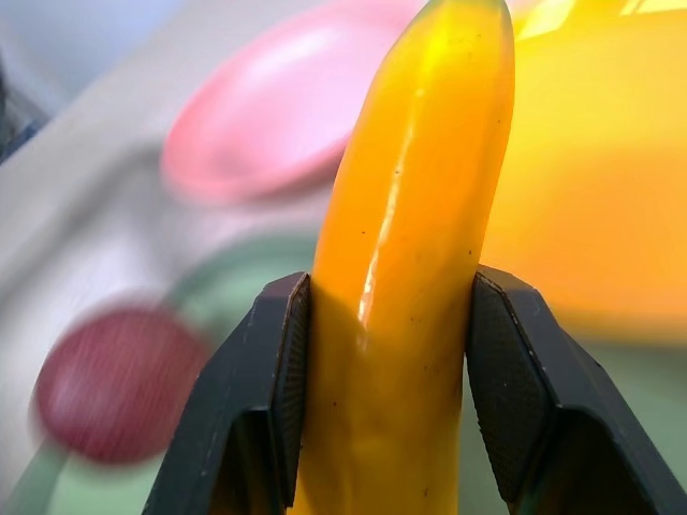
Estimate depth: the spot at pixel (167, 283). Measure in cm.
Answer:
24.3 cm
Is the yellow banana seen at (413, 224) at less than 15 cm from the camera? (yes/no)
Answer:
yes
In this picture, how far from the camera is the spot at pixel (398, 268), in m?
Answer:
0.081 m
